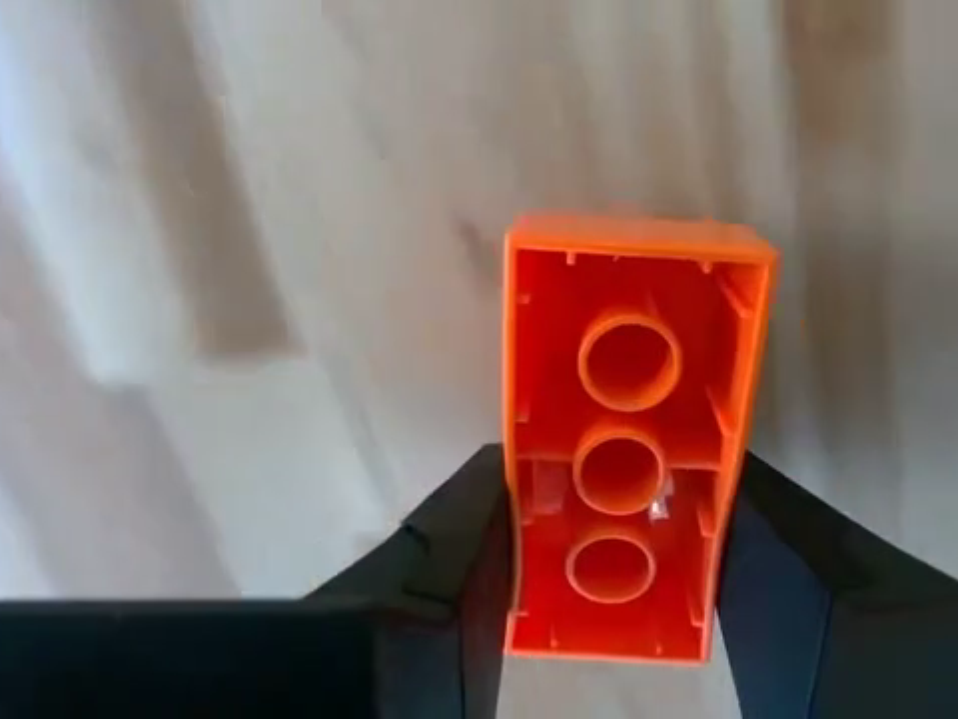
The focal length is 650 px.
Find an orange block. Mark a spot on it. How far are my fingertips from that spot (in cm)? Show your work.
Where the fingertips would meet: at (610, 478), depth ≈ 11.0 cm
Orange block: at (635, 292), depth ≈ 8.5 cm
Ahead = object depth - fingertip depth = 8.5 - 11.0 = -2.5 cm
Right of the fingertips ≈ 0.1 cm
Down from the fingertips ≈ -2.9 cm
Distance = √(ahead² + right² + down²) = √((-2.5)² + 0.1² + (-2.9)²) = 3.8 cm
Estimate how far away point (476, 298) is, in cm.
11.0
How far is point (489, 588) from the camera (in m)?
0.08
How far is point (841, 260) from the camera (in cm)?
10.2
